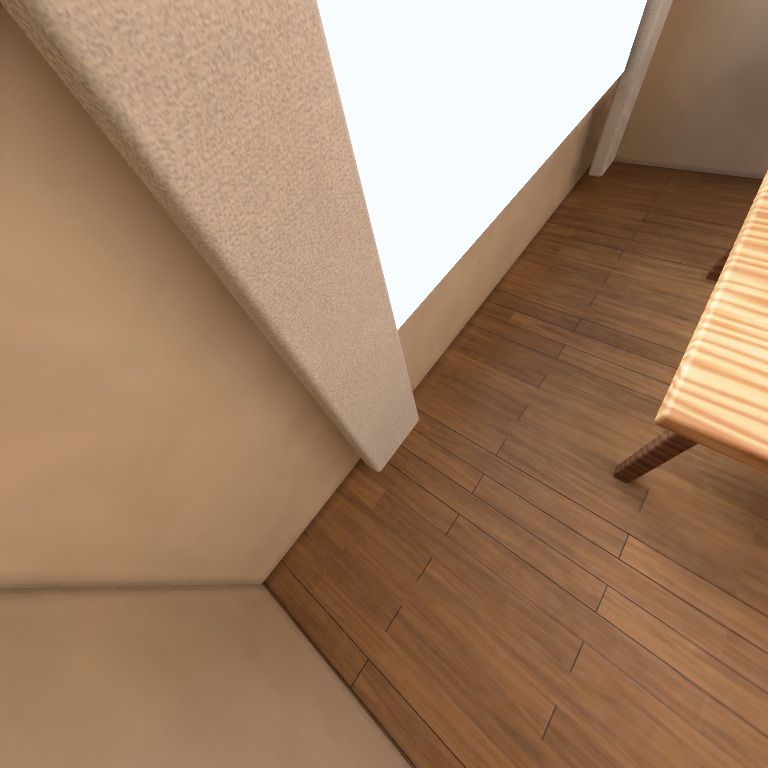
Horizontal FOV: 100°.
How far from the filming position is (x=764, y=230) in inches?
45.62

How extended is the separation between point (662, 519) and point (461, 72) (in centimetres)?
184.2

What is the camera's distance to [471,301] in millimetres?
2072

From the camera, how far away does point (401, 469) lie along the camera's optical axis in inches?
68.89

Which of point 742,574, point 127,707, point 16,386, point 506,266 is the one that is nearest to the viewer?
point 16,386

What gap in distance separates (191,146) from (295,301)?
294 mm

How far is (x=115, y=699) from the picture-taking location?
2.153ft

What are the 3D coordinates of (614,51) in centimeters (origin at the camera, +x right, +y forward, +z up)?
(119.3, 165.5, 172.1)

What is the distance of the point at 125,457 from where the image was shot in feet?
2.508

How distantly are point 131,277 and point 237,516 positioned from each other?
3.000 feet

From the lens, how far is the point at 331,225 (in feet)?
2.144

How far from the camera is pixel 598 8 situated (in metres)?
1.303

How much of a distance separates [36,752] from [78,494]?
42.0cm

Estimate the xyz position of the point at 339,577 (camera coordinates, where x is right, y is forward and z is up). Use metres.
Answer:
(-0.214, 1.538, -0.931)

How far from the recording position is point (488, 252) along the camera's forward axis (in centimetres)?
192.4

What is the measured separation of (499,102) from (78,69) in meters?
1.180

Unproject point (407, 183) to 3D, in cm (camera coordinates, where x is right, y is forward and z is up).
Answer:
(6.5, 89.1, 55.9)

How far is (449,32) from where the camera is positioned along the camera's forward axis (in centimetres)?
76.6

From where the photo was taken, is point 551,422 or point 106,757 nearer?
point 106,757

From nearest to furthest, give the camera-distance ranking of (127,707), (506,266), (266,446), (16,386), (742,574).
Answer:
1. (16,386)
2. (127,707)
3. (266,446)
4. (742,574)
5. (506,266)

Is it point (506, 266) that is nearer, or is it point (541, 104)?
point (541, 104)

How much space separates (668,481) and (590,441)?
0.341 m

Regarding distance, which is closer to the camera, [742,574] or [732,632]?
[732,632]
